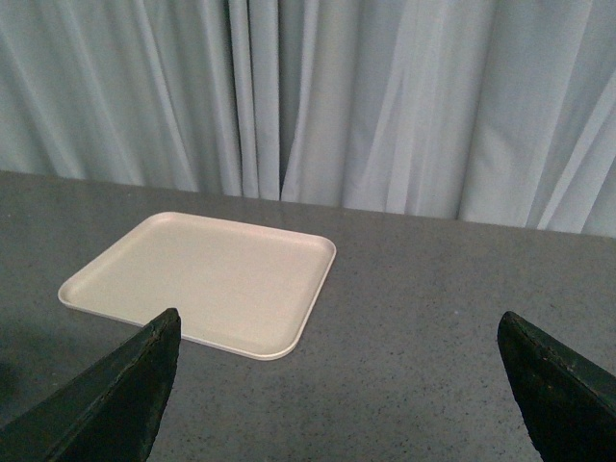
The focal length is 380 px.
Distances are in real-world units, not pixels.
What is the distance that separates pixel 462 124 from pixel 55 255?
24.06 inches

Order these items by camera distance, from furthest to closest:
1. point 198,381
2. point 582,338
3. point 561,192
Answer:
point 561,192 > point 582,338 > point 198,381

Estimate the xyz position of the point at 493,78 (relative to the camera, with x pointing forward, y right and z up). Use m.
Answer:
(0.487, 0.237, 0.201)

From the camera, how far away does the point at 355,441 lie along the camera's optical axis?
0.32 meters

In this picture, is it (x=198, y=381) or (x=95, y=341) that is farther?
(x=95, y=341)

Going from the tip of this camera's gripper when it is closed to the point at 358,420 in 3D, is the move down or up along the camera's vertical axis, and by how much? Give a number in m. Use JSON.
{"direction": "down", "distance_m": 0.137}

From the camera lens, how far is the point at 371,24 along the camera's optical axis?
48.1cm

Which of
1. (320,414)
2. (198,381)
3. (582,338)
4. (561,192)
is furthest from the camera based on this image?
(561,192)

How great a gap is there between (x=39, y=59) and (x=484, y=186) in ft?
2.51

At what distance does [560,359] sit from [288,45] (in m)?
0.55

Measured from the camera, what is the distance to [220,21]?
53.8 cm

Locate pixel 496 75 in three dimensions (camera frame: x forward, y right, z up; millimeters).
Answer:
(482, 238, 203)

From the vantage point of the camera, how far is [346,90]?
0.55 metres

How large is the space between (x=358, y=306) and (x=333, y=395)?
0.404ft

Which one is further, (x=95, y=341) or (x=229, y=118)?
(x=229, y=118)

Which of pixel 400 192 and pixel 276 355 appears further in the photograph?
pixel 400 192

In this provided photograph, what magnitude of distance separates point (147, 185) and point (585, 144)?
72.1 centimetres

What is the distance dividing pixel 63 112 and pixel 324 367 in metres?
0.69

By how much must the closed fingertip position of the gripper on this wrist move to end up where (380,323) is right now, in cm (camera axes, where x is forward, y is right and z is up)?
(32.6, 7.3, -7.6)

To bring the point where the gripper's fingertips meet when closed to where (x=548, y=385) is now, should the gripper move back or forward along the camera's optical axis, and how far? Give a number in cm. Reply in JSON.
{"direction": "back", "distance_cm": 2.1}

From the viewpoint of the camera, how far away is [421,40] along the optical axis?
473 millimetres

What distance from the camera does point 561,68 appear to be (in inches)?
17.29

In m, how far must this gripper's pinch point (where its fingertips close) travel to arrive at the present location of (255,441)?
0.27

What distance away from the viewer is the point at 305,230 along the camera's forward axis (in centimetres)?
59.6

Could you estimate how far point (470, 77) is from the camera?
1.675 ft

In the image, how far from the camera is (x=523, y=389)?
0.09 m

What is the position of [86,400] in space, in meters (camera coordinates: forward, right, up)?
(0.066, -0.039, -0.029)
